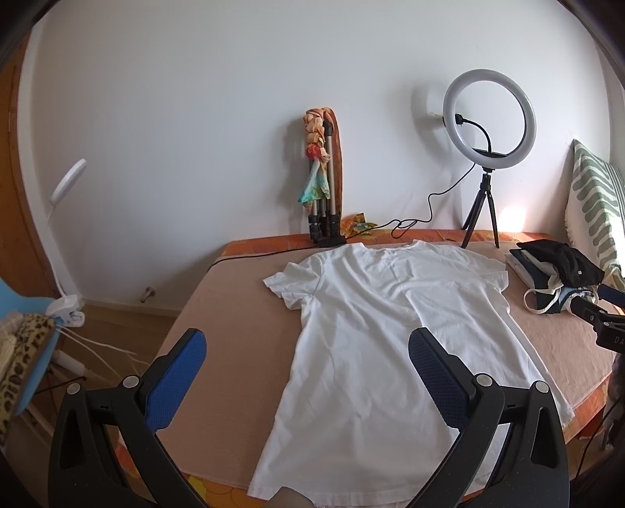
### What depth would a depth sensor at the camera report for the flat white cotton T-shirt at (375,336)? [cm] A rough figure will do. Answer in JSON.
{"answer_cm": 33}

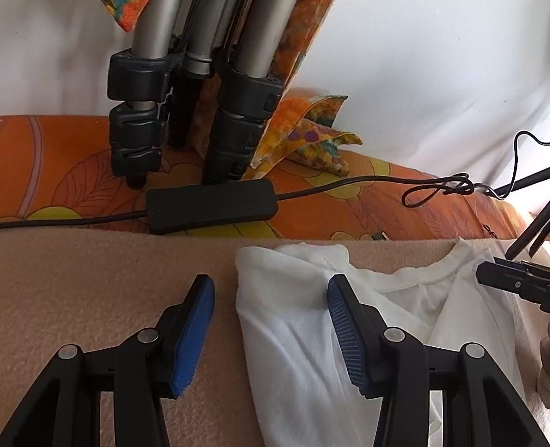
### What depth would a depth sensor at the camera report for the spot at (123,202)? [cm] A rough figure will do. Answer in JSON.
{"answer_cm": 14}

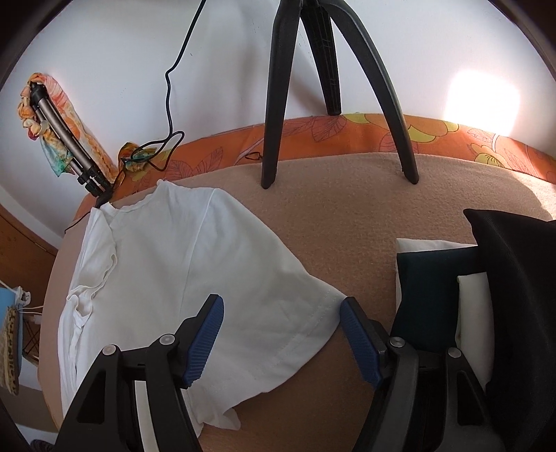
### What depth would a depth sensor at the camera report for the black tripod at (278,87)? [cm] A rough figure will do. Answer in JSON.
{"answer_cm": 12}

